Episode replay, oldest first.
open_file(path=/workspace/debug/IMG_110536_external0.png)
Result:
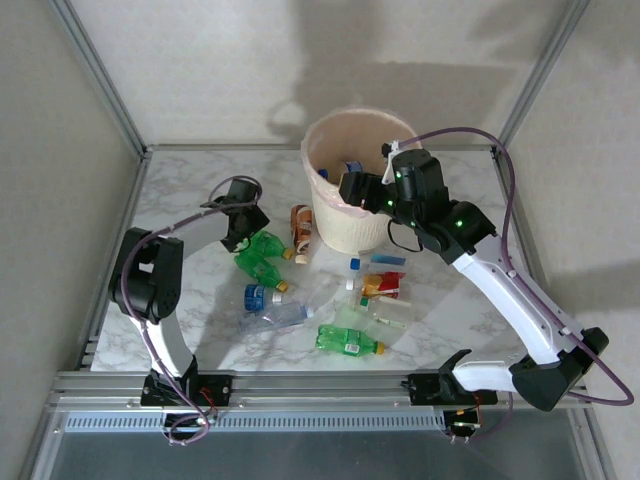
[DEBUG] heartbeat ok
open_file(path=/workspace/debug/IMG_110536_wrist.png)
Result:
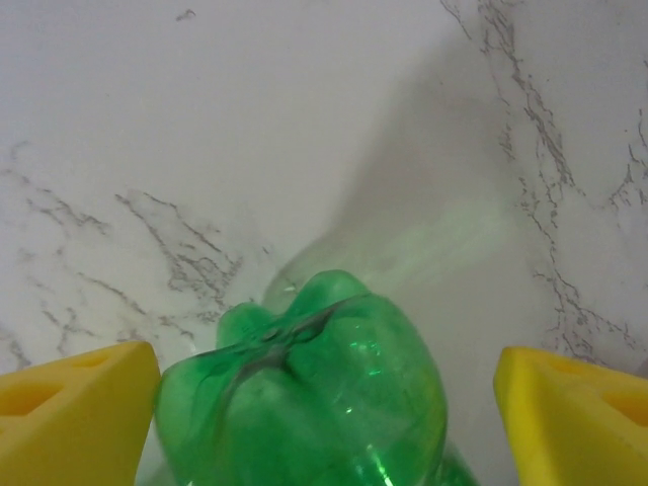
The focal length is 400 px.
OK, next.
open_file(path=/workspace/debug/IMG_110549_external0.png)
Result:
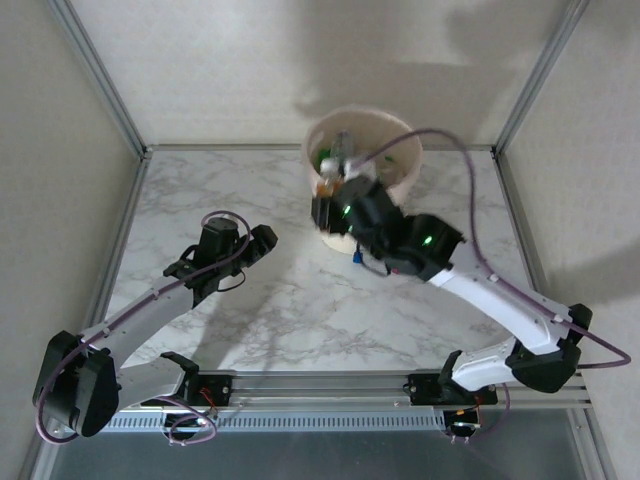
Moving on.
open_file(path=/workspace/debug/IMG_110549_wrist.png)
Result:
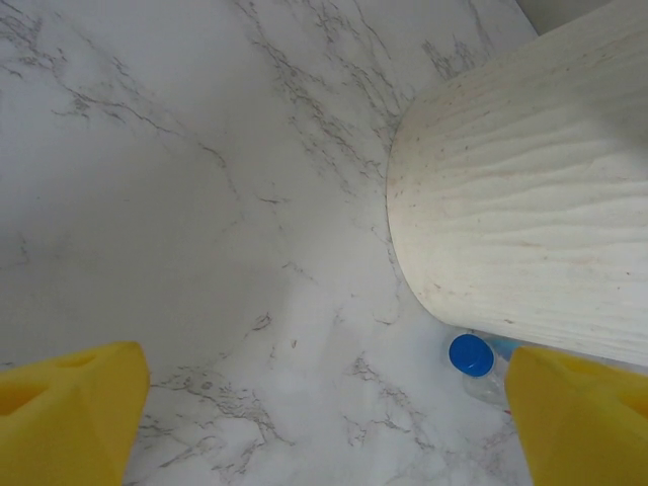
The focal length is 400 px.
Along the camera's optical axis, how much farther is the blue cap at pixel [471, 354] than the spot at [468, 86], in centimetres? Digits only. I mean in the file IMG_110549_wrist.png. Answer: 4.1
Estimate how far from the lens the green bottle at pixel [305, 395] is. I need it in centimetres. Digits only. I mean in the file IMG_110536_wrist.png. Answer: 7.6
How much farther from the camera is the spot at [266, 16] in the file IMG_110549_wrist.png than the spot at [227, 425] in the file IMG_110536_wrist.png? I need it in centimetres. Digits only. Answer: 16.3
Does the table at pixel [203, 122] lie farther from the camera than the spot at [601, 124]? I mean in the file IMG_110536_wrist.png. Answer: No.
